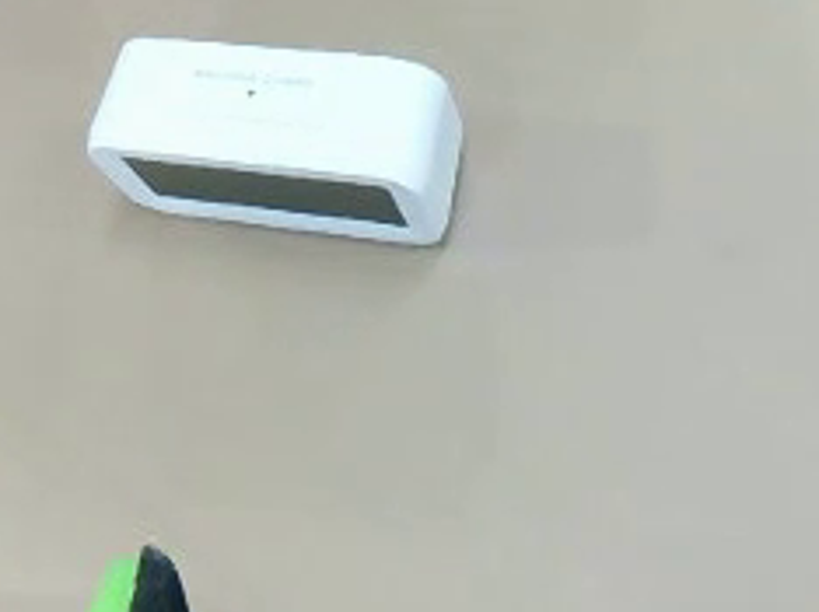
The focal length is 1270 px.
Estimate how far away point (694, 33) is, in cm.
51.5
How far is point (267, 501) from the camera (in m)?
0.475
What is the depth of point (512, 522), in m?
0.458
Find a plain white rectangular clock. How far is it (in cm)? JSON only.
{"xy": [278, 138], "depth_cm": 45.0}
